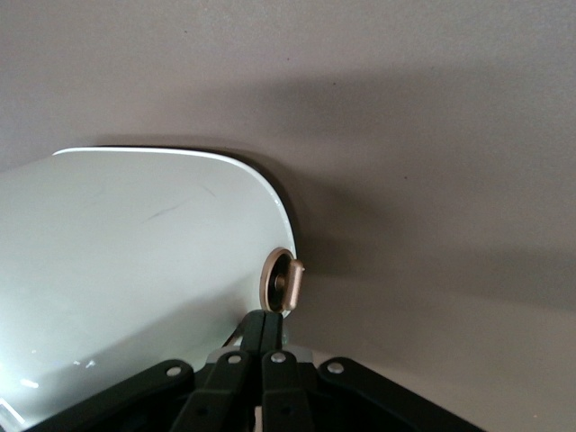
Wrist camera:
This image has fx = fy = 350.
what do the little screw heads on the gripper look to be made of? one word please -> metal
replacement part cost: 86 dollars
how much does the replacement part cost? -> the replacement part costs 86 dollars.
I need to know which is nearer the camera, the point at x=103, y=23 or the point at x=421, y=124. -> the point at x=421, y=124
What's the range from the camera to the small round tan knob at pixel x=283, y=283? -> roughly 8 in
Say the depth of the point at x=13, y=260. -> roughly 5 in
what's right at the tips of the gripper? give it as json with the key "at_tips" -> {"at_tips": "round copper-coloured knob or fitting"}
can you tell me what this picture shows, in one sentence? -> a black gripper reaches up to a round copper-coloured fitting at the edge of a glossy white curved object, with a plain greyish-beige surface behind it.
